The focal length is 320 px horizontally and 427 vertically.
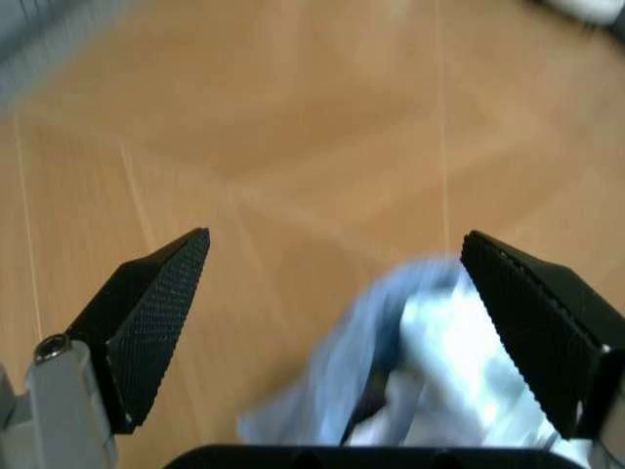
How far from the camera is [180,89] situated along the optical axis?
0.570m

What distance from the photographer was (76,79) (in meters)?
0.536

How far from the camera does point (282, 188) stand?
0.496 metres

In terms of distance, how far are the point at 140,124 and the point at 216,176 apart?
5.94 inches

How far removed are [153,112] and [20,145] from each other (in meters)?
0.183

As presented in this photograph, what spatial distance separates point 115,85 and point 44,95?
10.2cm

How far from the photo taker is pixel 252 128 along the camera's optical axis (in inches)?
21.58

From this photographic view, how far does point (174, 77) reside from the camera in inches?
22.97

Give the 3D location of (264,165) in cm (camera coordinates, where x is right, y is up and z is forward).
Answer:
(-7.5, 8.5, 51.2)

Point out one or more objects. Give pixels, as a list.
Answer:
- blue liner [410, 362]

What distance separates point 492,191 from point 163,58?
649 mm

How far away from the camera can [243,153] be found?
0.516 metres

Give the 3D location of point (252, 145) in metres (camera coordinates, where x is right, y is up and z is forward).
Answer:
(-0.097, 0.113, 0.528)

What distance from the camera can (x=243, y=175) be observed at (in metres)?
0.493

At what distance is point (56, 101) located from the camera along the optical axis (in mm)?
505
